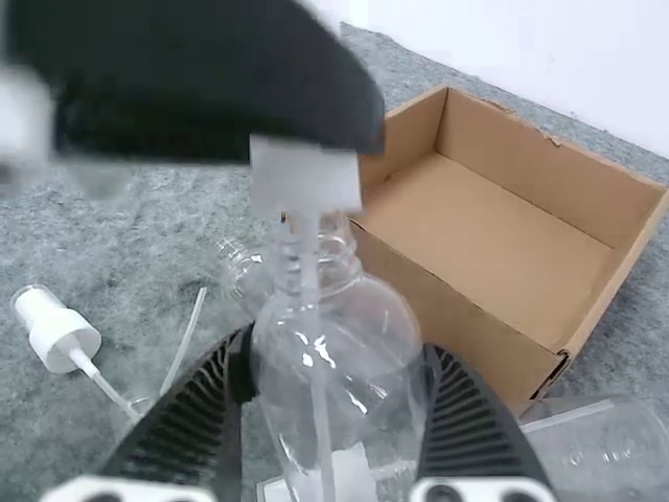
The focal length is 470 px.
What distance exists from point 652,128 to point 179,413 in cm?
51.7

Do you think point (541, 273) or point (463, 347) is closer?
point (463, 347)

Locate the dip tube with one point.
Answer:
(312, 273)

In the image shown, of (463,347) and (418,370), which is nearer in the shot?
(418,370)

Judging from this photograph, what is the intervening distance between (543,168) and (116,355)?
0.312m

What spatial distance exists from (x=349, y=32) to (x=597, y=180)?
38.9cm

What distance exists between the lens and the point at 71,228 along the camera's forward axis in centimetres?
29.2

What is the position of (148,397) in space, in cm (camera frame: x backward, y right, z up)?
(-22.6, -9.3, -6.9)

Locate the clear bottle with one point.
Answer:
(335, 325)

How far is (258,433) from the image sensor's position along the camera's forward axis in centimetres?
22.6

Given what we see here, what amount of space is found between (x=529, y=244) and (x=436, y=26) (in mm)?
318

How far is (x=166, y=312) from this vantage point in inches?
10.26

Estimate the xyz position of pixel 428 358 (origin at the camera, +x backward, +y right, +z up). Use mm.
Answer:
(-123, 22, -28)

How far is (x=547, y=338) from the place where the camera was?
11.73 inches

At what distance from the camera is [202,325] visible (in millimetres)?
256

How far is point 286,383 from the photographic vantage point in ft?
0.391

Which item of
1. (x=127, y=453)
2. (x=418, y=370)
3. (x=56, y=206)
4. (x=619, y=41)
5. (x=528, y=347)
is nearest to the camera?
(x=127, y=453)

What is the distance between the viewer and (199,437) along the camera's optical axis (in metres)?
0.094

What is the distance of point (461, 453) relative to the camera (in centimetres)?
8.9
